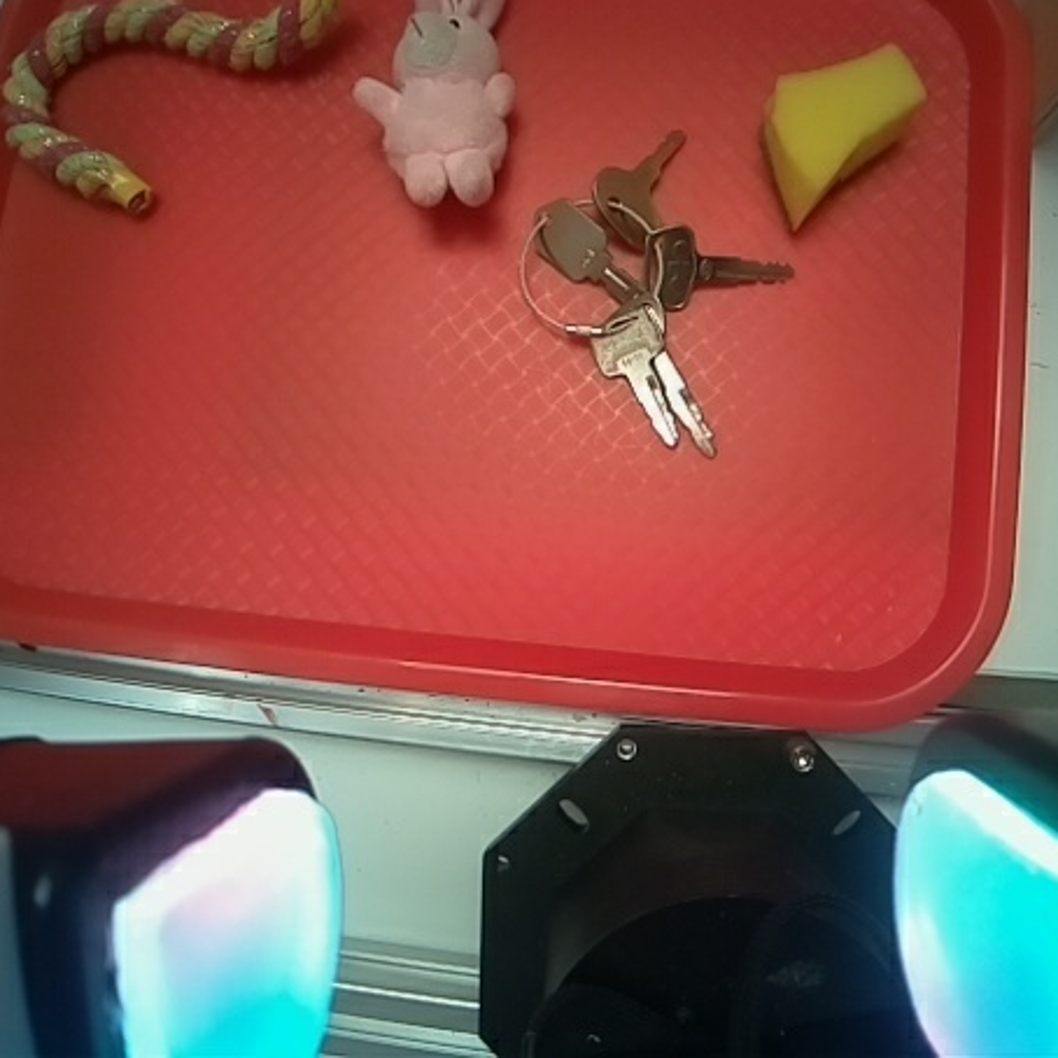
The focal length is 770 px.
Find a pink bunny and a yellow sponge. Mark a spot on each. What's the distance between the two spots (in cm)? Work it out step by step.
Pink bunny: at (443, 108), depth ≈ 26.0 cm
Yellow sponge: at (840, 127), depth ≈ 25.6 cm
Difference across the image ≈ 13.6 cm
Depth difference = 26.0 - 25.6 = 0.4 cm
Distance = sqrt(difference across the image^2 + depth difference^2) = sqrt(13.6^2 + 0.4^2) = 13.6 cm
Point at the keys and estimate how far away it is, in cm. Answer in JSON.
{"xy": [635, 290], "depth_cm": 28.0}
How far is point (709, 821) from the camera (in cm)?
23.9
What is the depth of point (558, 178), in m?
0.29
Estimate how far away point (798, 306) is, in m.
0.28
